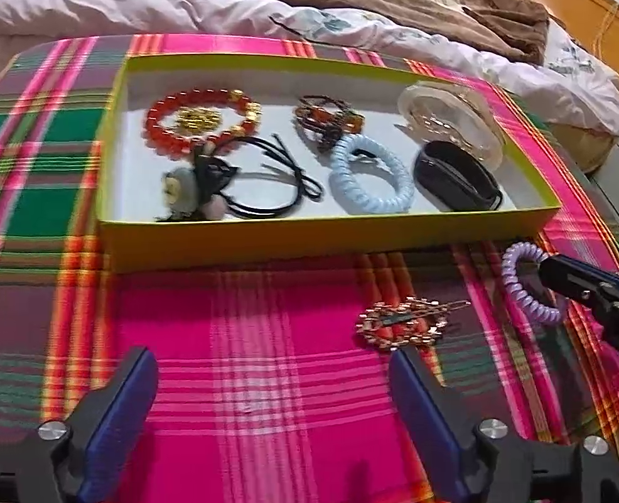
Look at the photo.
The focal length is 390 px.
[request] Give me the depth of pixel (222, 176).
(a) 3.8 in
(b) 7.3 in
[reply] b
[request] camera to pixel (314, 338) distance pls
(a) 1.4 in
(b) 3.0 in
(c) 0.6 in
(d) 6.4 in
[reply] d
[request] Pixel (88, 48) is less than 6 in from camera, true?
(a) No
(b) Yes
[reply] a
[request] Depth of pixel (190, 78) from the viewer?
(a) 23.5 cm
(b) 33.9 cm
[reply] a
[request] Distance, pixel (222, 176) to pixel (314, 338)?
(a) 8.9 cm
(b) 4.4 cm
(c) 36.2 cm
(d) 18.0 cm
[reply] a
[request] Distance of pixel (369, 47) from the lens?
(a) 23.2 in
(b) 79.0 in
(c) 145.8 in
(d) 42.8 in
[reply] a
